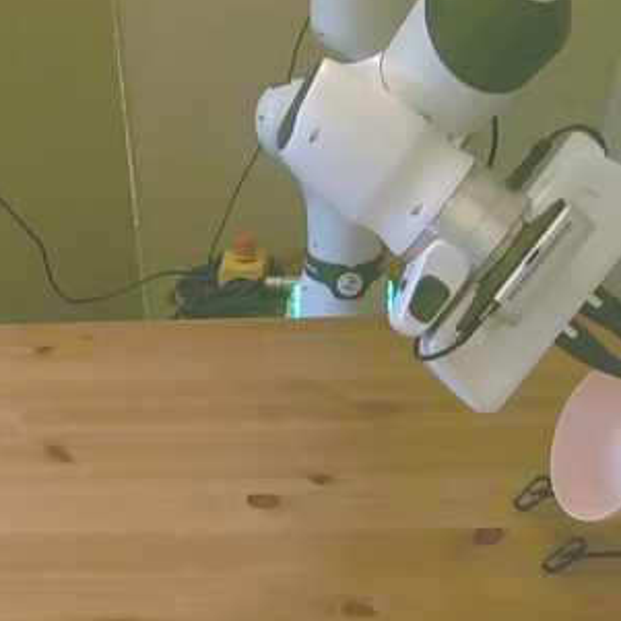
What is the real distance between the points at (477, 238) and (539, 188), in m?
0.065
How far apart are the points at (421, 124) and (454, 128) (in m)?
0.042
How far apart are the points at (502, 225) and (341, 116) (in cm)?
13.1
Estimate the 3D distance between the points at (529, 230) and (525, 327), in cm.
6.7
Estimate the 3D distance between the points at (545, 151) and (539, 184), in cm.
2.5
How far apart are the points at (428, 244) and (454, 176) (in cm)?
4.8
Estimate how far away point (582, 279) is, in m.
0.572
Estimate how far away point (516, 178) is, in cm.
58.0
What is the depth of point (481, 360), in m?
0.584
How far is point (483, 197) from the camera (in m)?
0.550
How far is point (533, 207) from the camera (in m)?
0.570
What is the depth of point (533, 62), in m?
0.527
